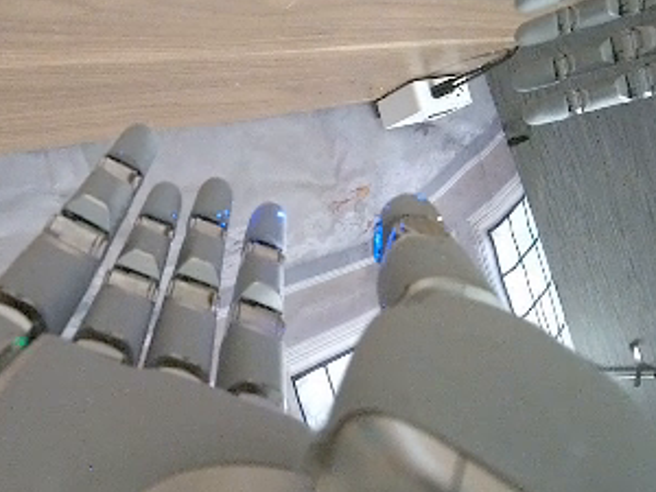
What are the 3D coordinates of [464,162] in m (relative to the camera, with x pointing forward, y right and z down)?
(0.967, 0.229, -0.137)

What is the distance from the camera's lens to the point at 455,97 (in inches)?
33.42

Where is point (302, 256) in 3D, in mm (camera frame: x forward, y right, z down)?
(633, -37, 13)

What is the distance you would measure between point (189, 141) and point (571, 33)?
1.218 feet

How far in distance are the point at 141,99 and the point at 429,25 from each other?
0.317 metres

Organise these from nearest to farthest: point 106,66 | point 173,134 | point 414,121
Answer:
point 106,66, point 173,134, point 414,121

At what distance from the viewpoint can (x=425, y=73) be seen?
0.763 m

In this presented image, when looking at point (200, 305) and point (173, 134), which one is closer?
point (200, 305)

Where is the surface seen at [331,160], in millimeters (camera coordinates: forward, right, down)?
(712, -3, -111)

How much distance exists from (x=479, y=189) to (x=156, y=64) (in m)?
0.729

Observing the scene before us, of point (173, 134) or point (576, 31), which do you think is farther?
point (173, 134)

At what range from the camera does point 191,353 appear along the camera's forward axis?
106mm

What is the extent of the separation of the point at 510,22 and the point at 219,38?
1.423ft

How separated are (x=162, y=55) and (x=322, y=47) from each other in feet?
0.585

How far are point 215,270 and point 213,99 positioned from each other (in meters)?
0.418

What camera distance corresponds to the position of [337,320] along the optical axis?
0.652 metres

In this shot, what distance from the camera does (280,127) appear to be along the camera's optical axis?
0.659 meters

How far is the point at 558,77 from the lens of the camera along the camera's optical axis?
13.83 inches

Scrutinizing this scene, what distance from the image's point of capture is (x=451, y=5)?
1.730 ft

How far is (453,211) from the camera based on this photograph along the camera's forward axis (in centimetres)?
90.2

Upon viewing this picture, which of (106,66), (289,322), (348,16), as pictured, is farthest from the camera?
(289,322)

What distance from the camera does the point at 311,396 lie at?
23.51 inches

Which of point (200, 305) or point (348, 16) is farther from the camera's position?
point (348, 16)
